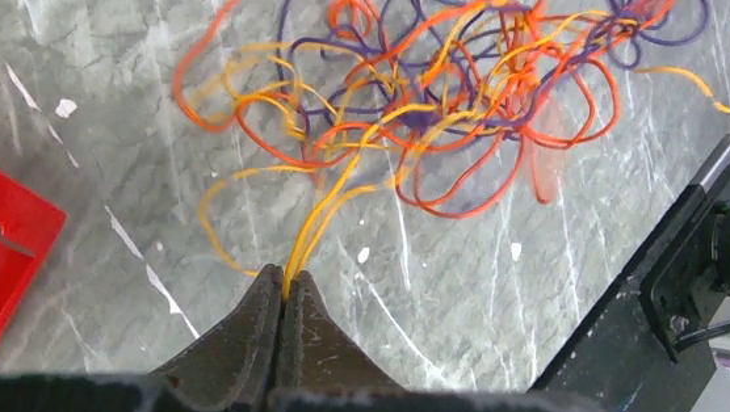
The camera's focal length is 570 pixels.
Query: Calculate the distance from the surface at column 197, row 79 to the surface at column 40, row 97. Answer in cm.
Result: ~5.9 cm
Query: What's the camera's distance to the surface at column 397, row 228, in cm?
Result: ~28.2 cm
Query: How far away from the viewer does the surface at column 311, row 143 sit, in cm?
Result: ~25.5 cm
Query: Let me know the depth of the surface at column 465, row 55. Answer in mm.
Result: ~307 mm
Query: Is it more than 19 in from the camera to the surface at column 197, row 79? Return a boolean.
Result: False
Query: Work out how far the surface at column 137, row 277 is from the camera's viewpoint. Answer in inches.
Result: ~8.2 in
